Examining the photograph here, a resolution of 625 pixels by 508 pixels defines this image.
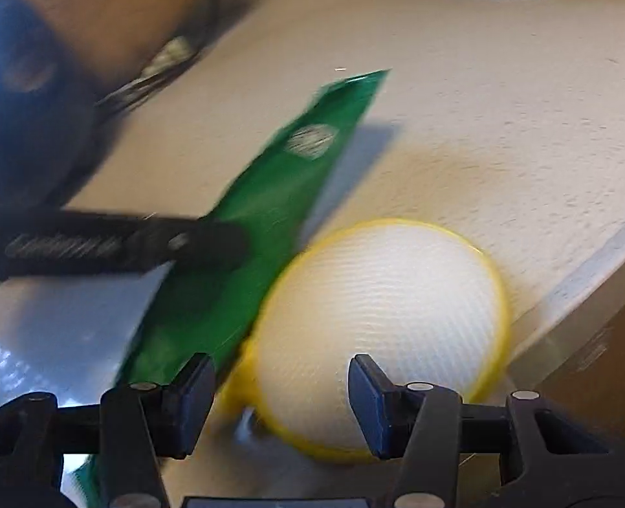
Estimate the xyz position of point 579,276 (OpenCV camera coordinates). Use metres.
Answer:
(0.132, 0.011, 0.214)

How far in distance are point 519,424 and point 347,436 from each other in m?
0.08

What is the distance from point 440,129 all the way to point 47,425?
30.0 centimetres

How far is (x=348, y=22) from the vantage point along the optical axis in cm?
46.7

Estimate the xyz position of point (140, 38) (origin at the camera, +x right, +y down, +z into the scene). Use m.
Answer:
(-0.179, -0.228, 0.454)

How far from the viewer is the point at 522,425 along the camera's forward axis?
79 mm

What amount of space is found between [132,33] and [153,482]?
49.9 cm

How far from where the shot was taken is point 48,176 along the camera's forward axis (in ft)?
1.09

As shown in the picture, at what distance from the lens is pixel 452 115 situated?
0.32 metres

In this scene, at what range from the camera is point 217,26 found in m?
0.59

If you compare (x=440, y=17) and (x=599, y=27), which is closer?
(x=599, y=27)

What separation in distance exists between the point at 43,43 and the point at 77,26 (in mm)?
135

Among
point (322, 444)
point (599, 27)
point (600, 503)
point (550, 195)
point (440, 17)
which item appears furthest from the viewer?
point (440, 17)

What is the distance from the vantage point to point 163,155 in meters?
0.41

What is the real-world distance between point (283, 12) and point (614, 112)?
416 millimetres

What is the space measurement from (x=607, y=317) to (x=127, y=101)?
19.19 inches

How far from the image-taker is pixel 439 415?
8.5 cm

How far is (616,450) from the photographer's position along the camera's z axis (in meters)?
0.07

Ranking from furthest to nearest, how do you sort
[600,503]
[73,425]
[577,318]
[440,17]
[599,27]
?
1. [440,17]
2. [599,27]
3. [577,318]
4. [73,425]
5. [600,503]

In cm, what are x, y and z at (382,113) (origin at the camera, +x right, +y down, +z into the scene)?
(5.2, -10.4, 34.8)

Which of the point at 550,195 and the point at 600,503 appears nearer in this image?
the point at 600,503

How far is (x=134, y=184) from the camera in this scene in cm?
40.1

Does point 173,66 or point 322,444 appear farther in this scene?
point 173,66
